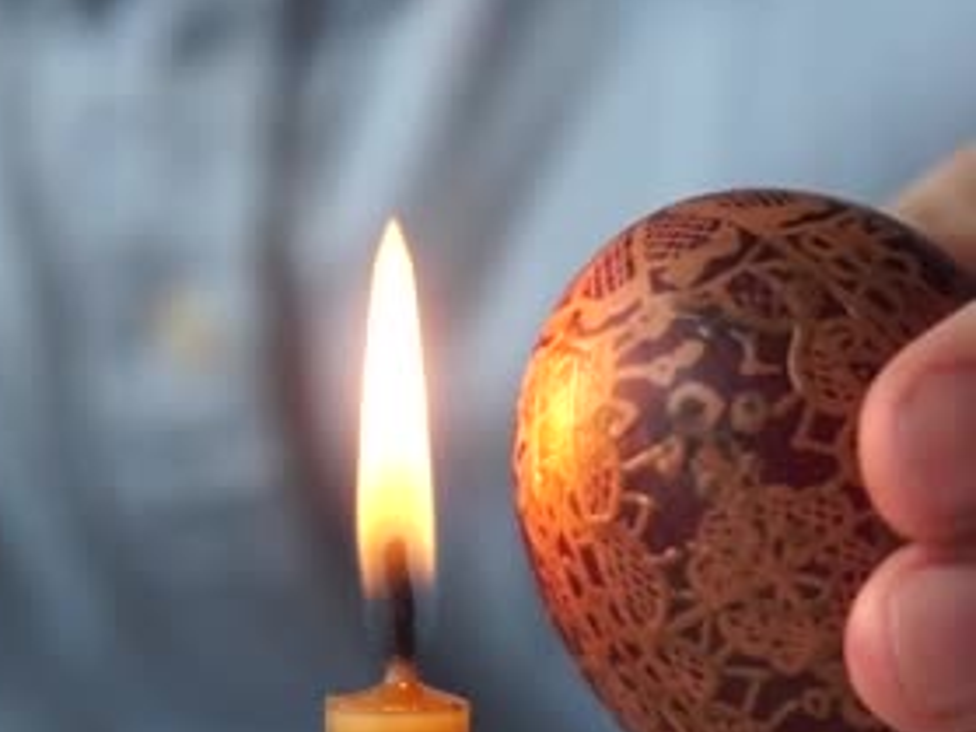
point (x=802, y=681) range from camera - 39 cm
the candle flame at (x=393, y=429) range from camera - 35 cm
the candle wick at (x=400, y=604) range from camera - 34 cm
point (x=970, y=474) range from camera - 36 cm
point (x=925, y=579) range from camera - 37 cm
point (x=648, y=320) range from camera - 39 cm
